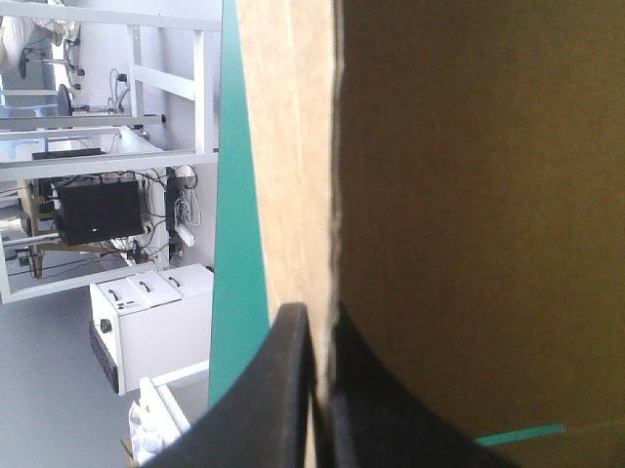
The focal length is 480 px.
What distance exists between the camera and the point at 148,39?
301.7 cm

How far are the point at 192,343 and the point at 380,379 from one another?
2.625 metres

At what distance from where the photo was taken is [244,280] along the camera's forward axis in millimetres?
567

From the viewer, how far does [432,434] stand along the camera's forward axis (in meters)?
0.065

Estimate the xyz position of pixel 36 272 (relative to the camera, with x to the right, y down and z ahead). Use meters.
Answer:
(-1.980, 0.457, 3.552)

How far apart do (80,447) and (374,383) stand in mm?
3212

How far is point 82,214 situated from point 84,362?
1.103 metres

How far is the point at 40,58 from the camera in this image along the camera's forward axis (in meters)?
4.255

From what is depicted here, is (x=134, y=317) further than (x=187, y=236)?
No

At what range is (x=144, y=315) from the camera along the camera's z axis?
2344mm

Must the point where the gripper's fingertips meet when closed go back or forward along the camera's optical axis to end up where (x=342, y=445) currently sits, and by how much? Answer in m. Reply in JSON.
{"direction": "back", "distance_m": 0.057}

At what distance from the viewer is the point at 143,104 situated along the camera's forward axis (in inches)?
126.23

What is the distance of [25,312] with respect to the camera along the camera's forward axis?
3865mm

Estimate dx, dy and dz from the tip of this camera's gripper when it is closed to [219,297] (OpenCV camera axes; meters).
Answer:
(-0.121, 0.086, 0.522)

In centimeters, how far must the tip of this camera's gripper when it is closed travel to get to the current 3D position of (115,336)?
242.9

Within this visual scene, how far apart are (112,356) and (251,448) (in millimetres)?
2591

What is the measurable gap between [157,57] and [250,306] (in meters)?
2.728

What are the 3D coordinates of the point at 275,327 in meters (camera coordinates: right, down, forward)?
(-0.007, 0.025, 0.101)

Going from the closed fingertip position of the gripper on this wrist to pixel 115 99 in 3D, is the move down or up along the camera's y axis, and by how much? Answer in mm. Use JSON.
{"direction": "up", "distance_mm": 850}

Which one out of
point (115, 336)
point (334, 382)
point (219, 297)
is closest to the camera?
point (334, 382)

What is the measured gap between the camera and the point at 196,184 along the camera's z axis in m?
3.046

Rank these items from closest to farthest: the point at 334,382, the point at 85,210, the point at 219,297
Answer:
the point at 334,382 < the point at 219,297 < the point at 85,210

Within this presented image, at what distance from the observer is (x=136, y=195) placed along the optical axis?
319.0cm

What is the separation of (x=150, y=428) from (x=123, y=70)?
2.427m

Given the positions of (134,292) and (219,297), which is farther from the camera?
(134,292)

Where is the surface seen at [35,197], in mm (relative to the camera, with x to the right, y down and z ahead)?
(-1934, -89, 3455)
